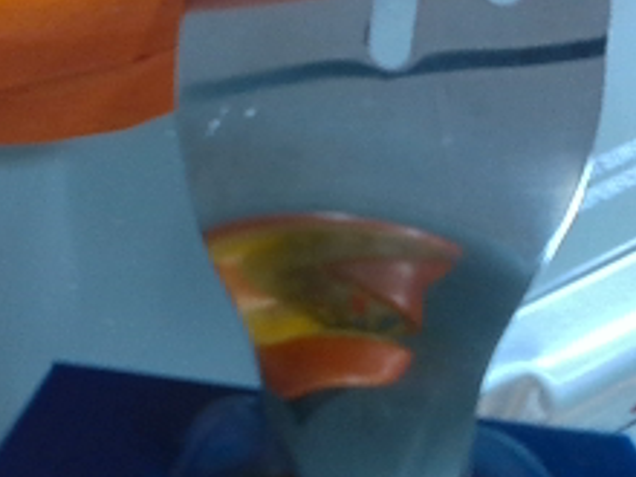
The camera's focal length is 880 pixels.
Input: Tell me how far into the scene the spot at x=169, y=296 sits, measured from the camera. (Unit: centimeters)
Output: 13.5 centimeters
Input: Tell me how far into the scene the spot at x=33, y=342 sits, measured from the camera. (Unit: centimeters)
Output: 12.8 centimeters
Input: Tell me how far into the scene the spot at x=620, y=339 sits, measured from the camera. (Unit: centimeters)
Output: 15.6 centimeters
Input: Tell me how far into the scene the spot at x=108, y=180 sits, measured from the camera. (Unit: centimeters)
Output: 13.8 centimeters
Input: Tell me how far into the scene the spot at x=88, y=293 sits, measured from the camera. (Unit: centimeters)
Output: 13.2 centimeters
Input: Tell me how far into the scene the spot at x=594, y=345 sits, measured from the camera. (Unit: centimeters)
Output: 15.4 centimeters
